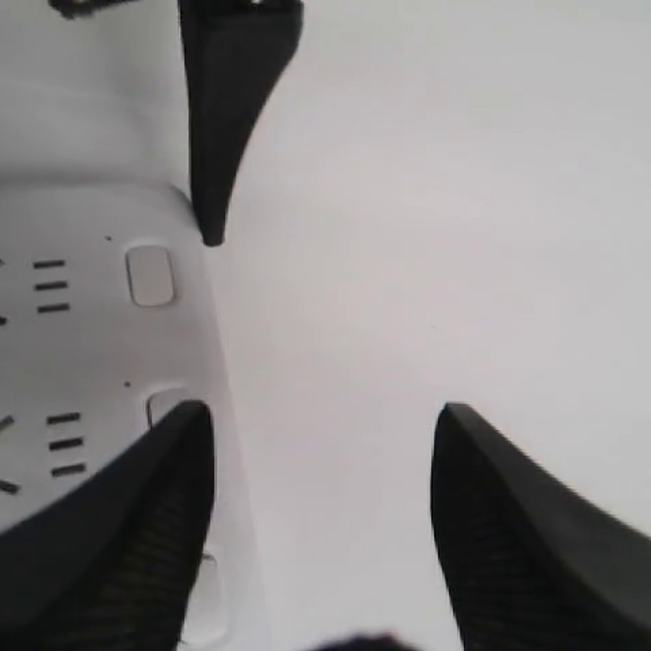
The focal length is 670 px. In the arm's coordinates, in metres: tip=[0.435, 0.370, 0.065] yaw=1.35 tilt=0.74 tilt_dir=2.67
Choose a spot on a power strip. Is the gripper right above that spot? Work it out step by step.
Power strip: at (58, 354)
Where the gripper would land: (256, 509)
Offset right in the image: about -0.055 m
Offset up in the image: about 0.034 m
Image right, in the arm's axes = (cos(yaw), sin(yaw)) = (cos(1.35), sin(1.35)) = (0.219, 0.976)
Image up, in the arm's axes = (-sin(yaw), cos(yaw)) = (-0.976, 0.219)
Move = offset right * image right + offset up * image up = -0.055 * (0.219, 0.976) + 0.034 * (-0.976, 0.219) = (-0.045, -0.046) m
Goal = tip + move = (0.435, 0.370) + (-0.045, -0.046) = (0.390, 0.324) m
Distance to move = sqrt((-0.045)^2 + (-0.046)^2) = 0.064 m
Lined up (within 0.02 m)? 0.064 >= 0.02, so no
